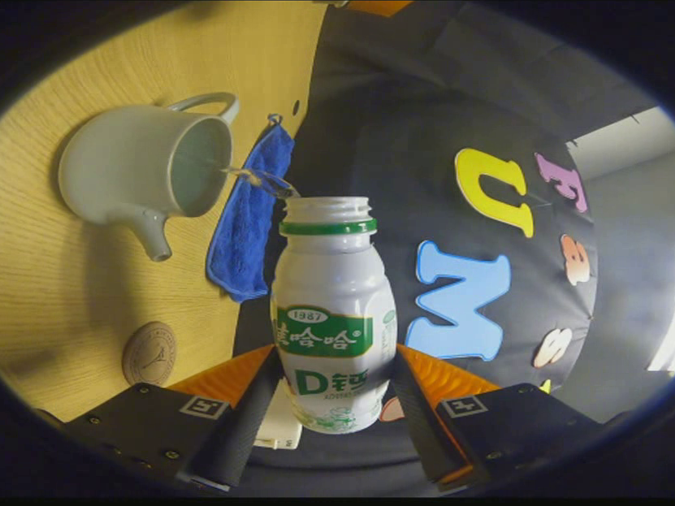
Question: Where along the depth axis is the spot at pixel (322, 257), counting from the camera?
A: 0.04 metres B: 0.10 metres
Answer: B

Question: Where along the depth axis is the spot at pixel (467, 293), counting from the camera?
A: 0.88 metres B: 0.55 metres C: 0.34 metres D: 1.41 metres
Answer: B

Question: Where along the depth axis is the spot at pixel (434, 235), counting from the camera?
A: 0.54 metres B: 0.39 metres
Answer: A

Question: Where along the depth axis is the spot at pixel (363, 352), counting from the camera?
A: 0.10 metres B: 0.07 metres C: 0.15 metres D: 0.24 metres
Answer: A

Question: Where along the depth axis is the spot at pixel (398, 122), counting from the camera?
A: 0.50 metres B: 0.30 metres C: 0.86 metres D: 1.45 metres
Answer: A

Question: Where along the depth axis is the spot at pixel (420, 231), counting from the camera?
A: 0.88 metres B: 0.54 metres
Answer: B

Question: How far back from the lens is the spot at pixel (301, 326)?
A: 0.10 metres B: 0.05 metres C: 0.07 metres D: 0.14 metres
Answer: A

